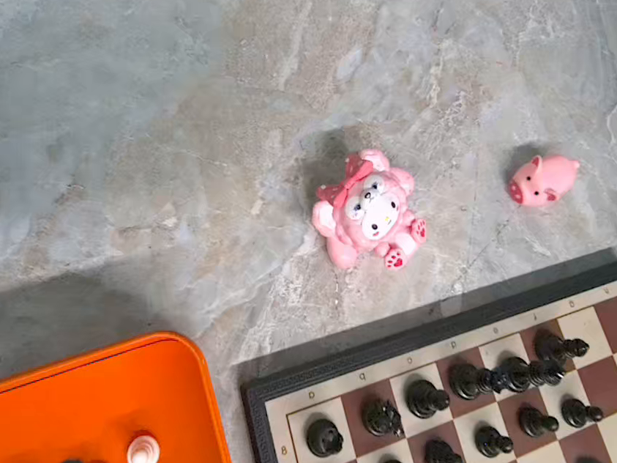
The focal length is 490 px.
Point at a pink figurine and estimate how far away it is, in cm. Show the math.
Location: (364, 218)
Edge pixels: (338, 186), (410, 255)
Apparent size = sqrt((410 - 338)^2 + (255 - 186)^2) = 100 px
Real size: about 6.0 cm
Depth = focal length * real size / apparent size = 490 * 6.0 / 100 = 29.4 cm
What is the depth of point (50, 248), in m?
0.28
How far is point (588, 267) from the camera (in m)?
0.36
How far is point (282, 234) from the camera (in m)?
0.32
